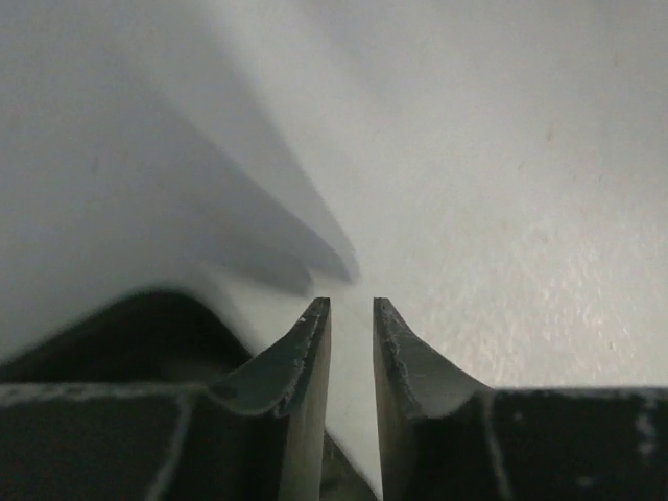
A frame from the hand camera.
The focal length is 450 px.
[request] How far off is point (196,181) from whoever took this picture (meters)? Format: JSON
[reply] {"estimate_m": 0.132}
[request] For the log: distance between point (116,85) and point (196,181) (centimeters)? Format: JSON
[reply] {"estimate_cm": 3.1}
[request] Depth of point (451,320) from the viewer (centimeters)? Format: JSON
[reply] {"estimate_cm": 16.8}
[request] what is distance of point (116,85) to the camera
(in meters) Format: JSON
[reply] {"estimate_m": 0.119}
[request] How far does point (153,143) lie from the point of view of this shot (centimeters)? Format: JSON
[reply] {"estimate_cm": 12.6}
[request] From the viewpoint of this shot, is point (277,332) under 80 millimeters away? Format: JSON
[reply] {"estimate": false}
